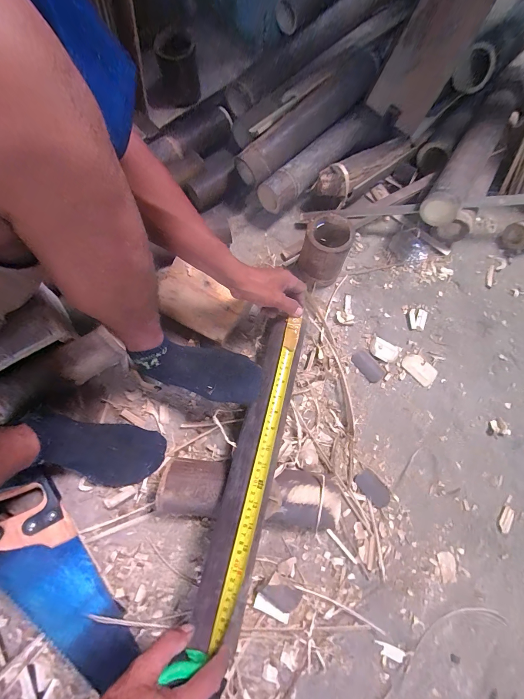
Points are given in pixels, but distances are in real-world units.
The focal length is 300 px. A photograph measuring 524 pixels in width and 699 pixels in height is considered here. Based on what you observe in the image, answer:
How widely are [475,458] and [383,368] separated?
8.77 inches

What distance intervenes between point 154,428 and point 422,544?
0.498 meters

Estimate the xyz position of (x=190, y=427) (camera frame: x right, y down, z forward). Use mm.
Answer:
(-129, 140, 534)

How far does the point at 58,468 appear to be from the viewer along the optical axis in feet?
1.630

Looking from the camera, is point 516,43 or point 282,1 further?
point 516,43

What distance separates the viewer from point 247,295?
46.6 centimetres

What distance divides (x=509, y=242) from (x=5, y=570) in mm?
1103

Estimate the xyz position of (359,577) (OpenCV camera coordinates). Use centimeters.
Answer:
(15.7, 36.7, 47.7)

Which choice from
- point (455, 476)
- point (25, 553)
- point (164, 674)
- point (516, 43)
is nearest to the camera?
point (164, 674)

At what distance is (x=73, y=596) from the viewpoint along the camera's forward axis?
43.6 centimetres

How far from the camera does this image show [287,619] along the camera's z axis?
0.451 m

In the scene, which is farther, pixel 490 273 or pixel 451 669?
pixel 490 273

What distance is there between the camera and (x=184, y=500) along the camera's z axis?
0.451 meters

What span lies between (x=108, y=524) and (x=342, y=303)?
580 mm

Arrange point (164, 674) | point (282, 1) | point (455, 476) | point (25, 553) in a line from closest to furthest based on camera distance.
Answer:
point (164, 674), point (25, 553), point (455, 476), point (282, 1)

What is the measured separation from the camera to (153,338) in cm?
40.8

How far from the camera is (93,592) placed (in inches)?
17.48

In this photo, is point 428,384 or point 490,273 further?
point 490,273

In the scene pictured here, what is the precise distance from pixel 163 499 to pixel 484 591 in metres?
0.533

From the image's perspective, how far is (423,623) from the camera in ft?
1.517

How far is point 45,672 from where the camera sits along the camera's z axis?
0.427m

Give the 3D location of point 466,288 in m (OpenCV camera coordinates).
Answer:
(0.443, -0.133, 0.642)

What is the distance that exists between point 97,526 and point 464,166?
35.90 inches
